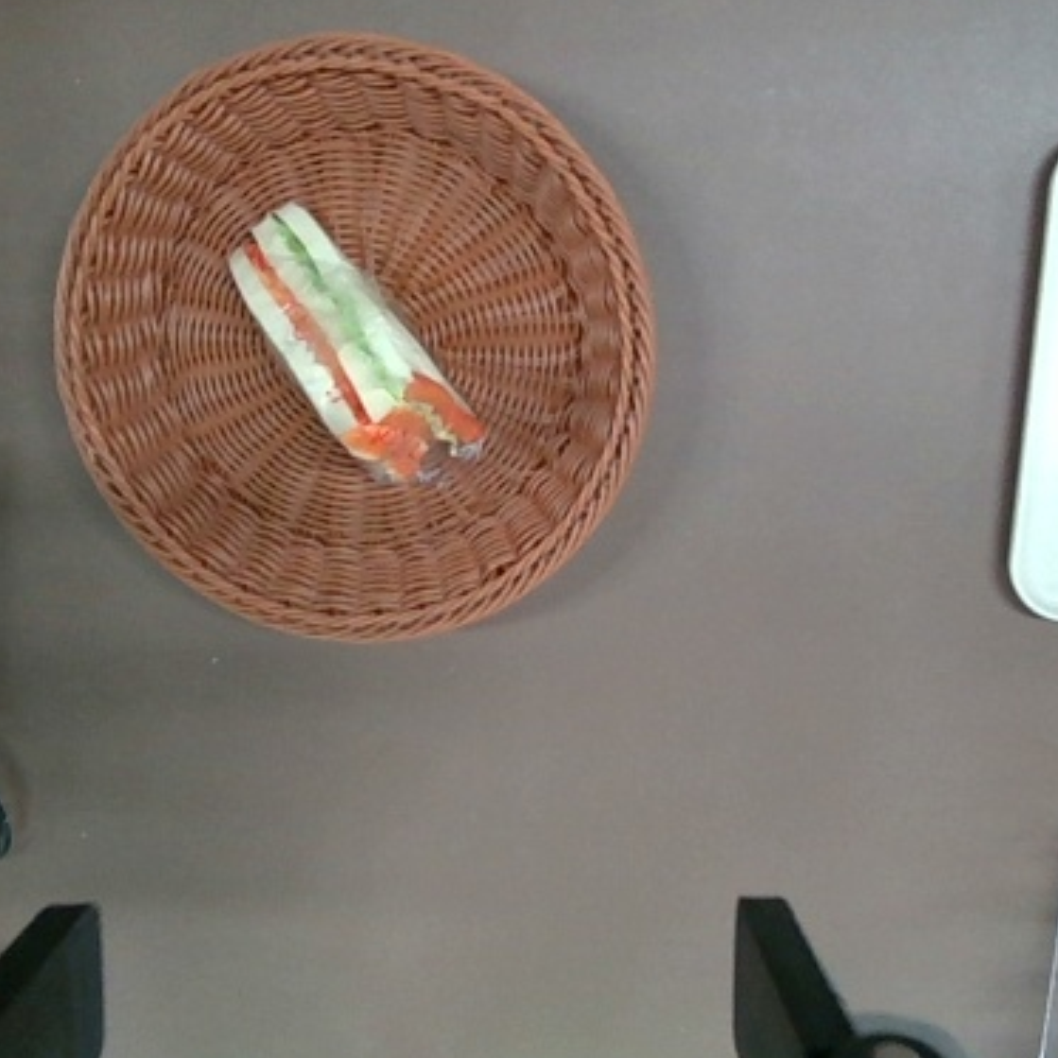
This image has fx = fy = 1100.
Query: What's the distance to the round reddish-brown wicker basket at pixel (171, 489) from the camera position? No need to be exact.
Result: 57 centimetres.
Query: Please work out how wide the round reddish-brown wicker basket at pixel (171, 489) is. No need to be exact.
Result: 29 centimetres.
